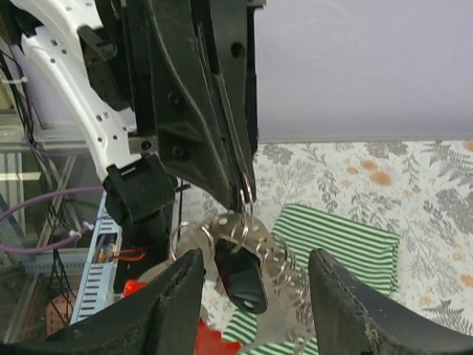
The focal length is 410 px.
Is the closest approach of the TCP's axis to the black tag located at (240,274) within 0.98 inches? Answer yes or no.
No.
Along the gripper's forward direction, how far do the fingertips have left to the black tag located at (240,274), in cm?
1.4 centimeters along the approach axis.
